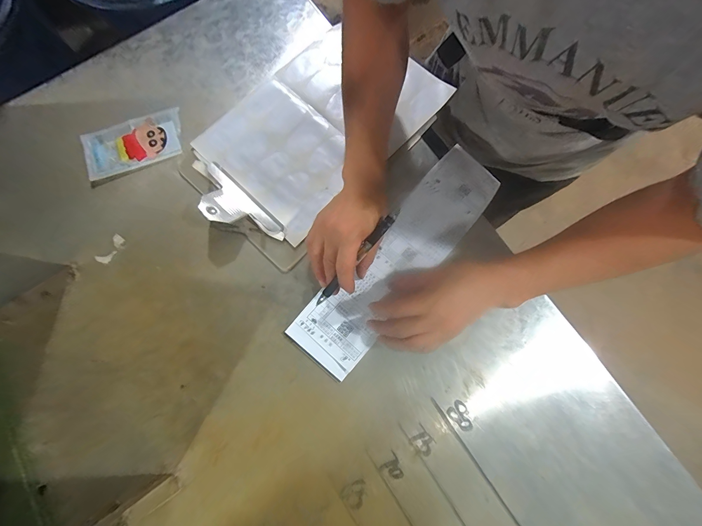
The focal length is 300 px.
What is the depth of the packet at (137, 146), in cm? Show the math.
Edge pixels: (84, 161), (180, 130)
Actual span ≈ 14.7 cm
Span in pixels = √((180 − 84)² + (161 − 130)²) = 101 px
Depth = focal length × actual span ÷ span in pixels = 300 × 14.7 ÷ 101 = 43.7 cm
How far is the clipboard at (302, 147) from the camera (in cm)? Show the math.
Edge pixels: (413, 60), (242, 234)
Actual span ≈ 34.5 cm
Span in pixels = √((413 − 242)² + (234 − 60)²) = 244 px
Depth = focal length × actual span ÷ span in pixels = 300 × 34.5 ÷ 244 = 42.4 cm
